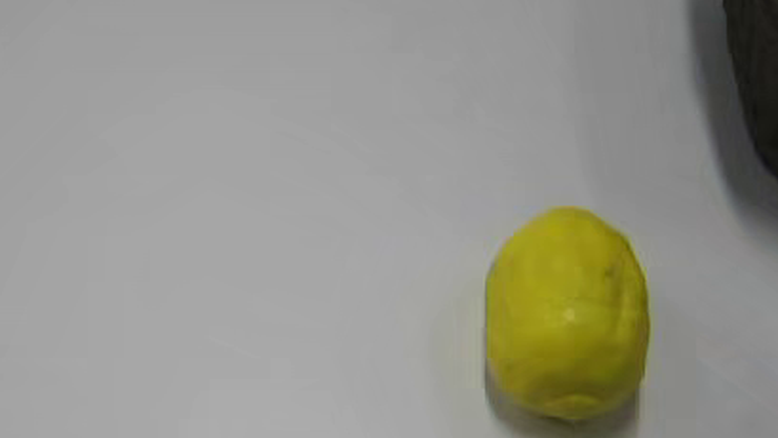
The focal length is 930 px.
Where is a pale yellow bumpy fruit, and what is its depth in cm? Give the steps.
Location: (569, 315)
Opposite edges: (567, 206), (567, 421)
Size in pixels = 421 − 206 = 215 px
True size ≈ 7.6 cm
Distance = focal length × true size ÷ size in pixels = 930 × 7.6 ÷ 215 = 32.9 cm
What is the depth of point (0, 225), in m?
0.432
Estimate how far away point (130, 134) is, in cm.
46.8
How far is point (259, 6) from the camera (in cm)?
52.6
